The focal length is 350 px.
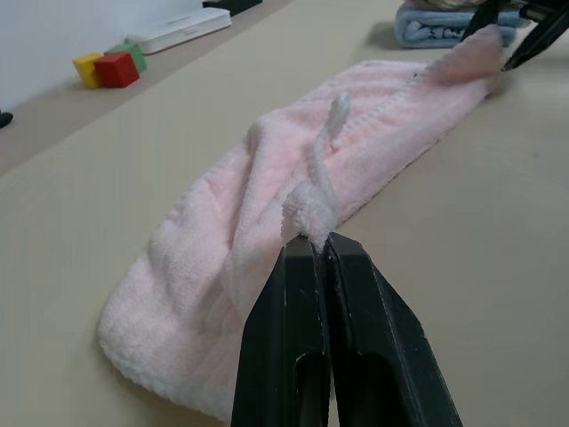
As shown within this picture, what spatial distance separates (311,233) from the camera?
89mm

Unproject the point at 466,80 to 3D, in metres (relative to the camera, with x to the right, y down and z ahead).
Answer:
(0.174, -0.131, 0.334)

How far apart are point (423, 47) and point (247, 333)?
0.518 metres

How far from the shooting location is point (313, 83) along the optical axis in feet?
1.375

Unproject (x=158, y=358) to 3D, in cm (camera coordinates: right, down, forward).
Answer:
(-5.5, 6.2, 15.3)

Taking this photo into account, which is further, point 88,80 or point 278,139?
point 88,80

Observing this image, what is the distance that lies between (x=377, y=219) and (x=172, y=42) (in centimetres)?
61.6

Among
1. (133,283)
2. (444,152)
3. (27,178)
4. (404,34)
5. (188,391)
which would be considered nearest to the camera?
(188,391)

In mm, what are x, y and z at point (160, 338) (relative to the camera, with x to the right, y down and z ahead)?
(-56, 55, 159)

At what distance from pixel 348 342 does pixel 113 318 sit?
0.154 m

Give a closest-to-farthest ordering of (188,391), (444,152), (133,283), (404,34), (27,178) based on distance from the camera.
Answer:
(188,391), (133,283), (444,152), (27,178), (404,34)

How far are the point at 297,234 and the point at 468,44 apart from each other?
33.0 cm

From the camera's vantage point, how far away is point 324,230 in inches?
3.57

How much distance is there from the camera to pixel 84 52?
2.007ft

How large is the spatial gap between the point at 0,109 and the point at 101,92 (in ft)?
0.503

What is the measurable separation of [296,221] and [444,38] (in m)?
0.488

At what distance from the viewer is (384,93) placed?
33.8 cm

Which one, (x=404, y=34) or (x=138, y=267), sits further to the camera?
(x=404, y=34)

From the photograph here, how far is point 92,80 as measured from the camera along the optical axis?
54.1cm

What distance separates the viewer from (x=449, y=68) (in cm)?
32.8

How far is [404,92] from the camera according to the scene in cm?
31.9

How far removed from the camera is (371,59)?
46.5 centimetres

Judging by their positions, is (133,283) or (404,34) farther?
(404,34)
